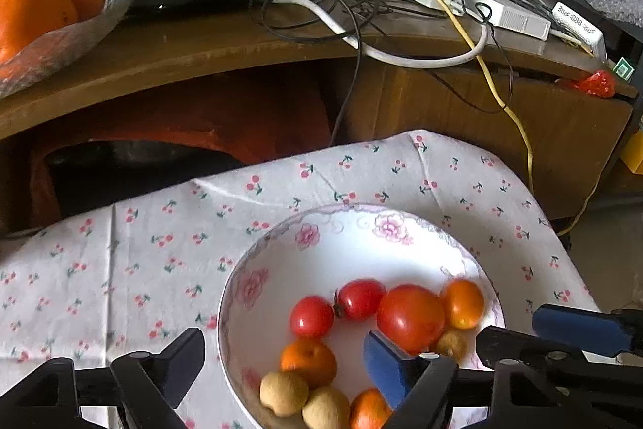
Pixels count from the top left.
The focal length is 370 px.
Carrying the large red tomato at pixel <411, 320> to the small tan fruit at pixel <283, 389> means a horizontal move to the left in the frame.
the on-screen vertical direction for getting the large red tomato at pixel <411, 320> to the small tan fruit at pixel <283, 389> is down
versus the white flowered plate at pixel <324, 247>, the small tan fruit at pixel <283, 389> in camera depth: closer
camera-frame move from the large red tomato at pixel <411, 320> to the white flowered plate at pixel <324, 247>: 44 mm to the left, 43 mm up and 67 mm forward
